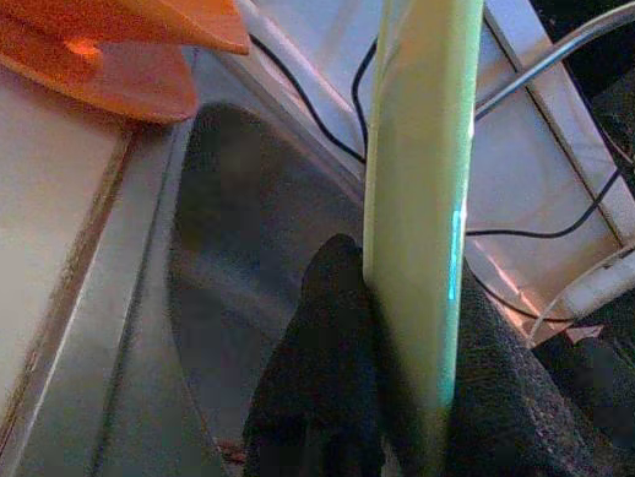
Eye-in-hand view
the point at (152, 304) depth estimate: 6.9 inches
the point at (238, 69) camera depth: 16.9 inches
the point at (141, 107) distance to camera: 9.3 inches
more distant of the point at (633, 108) / the point at (37, 185): the point at (633, 108)
the point at (397, 343) depth from viewpoint: 2.6 inches
distance from the point at (96, 172) to the point at (37, 185): 1.2 inches
3D dist the point at (152, 304) to the point at (238, 69): 11.9 inches
dist the point at (633, 108) to the point at (397, 343): 26.5 inches
